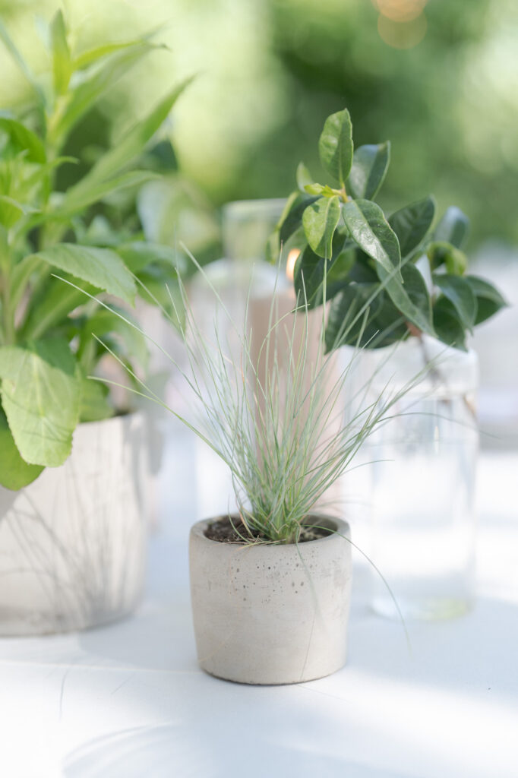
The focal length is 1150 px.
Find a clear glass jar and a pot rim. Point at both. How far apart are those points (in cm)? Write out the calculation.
Clear glass jar: at (424, 483), depth ≈ 68.7 cm
Pot rim: at (323, 517), depth ≈ 63.5 cm
Offset across the image ≈ 6.5 cm
Depth offset = 68.7 − 63.5 = 5.2 cm
Total distance = √(offset across the image² + depth offset²) = √(6.5² + 5.2²) = 8.3 cm
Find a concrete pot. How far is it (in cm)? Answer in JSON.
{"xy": [271, 606], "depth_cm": 57.7}
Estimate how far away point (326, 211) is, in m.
0.577
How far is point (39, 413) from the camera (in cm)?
63.8
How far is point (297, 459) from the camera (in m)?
0.600
